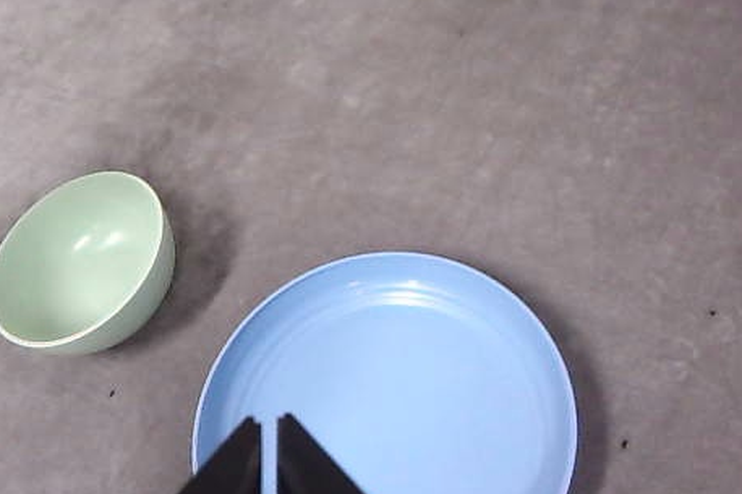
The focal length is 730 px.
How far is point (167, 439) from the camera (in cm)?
44.0
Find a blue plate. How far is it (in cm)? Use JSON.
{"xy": [420, 371], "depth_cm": 40.2}
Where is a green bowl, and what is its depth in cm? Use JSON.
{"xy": [81, 271], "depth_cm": 54.6}
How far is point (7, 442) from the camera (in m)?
0.489
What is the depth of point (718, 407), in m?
0.339
